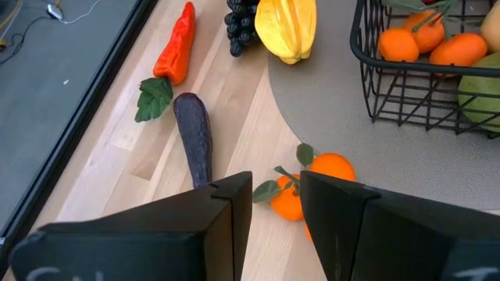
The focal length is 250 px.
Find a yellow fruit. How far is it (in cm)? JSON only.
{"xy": [287, 28], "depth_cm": 29.3}
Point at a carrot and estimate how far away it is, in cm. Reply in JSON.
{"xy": [176, 43], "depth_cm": 35.9}
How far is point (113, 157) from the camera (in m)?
0.342
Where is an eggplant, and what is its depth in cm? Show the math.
Location: (194, 136)
Edge pixels: (183, 142), (211, 135)
Size in the image = sqrt((211 - 183)**2 + (142 - 135)**2) = 29 px
True size ~ 3.3 cm
Depth = focal length * true size / size in the image = 250 * 3.3 / 29 = 28.4 cm
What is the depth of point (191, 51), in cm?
39.3
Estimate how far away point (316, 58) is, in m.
0.332
